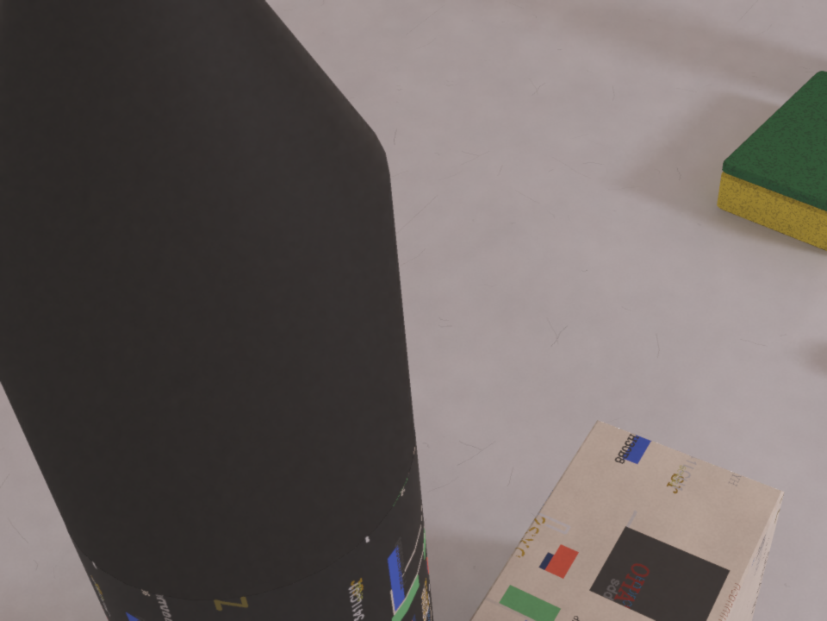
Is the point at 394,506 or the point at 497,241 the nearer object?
the point at 394,506

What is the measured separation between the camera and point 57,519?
45.9cm

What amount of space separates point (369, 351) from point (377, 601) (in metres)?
0.078

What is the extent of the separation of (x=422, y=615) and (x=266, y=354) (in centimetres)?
13.1

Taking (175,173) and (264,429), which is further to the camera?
(264,429)

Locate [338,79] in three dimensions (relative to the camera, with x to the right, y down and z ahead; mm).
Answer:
(-47, -144, 699)

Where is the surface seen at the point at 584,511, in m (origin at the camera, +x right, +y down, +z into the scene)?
(0.054, 0.063, 0.351)

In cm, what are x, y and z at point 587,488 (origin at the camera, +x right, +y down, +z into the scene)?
(5.6, 5.7, 35.7)

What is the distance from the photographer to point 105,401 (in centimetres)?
20.2

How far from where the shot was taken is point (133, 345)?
0.628 feet

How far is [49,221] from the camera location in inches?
7.41

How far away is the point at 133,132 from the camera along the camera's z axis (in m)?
0.183

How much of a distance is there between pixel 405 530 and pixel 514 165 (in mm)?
377

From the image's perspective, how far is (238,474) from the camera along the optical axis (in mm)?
218

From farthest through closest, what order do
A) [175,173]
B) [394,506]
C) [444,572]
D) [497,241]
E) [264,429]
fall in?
[497,241] → [444,572] → [394,506] → [264,429] → [175,173]

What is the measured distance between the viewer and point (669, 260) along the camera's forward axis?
0.552 meters

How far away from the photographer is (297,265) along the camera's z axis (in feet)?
0.647

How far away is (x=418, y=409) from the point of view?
491 mm

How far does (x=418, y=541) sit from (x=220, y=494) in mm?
81

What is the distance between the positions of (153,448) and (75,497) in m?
0.033

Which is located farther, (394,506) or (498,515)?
(498,515)

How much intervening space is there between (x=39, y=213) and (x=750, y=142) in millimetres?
454

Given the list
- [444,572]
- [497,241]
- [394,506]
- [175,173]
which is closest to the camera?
[175,173]
